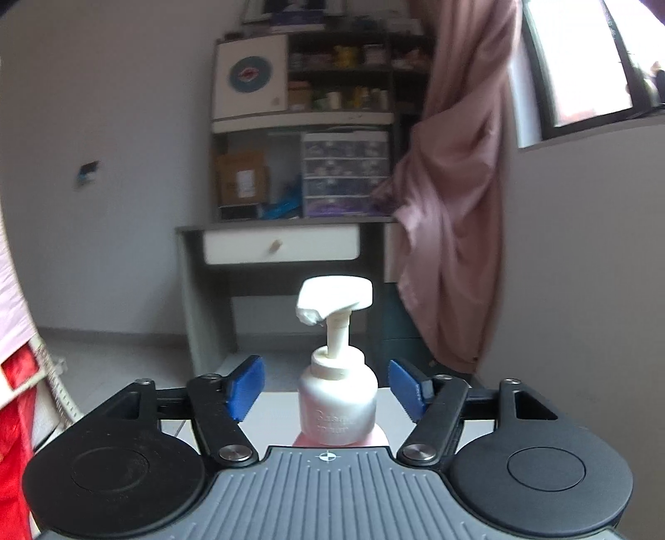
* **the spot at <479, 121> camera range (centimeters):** 85
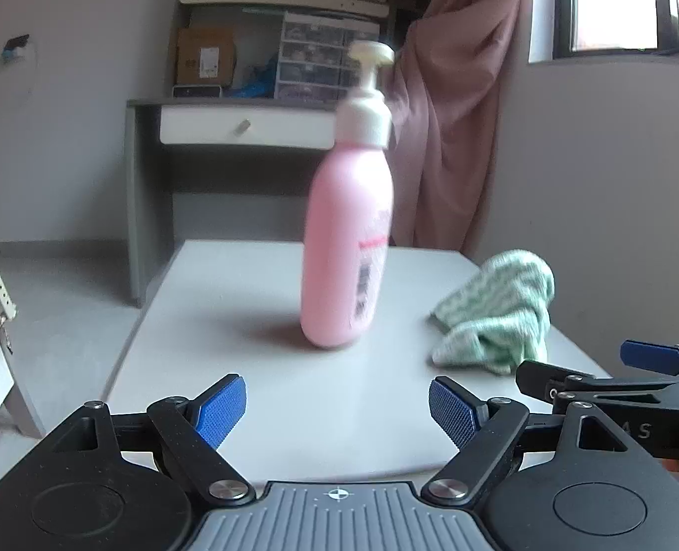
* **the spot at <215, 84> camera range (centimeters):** 166
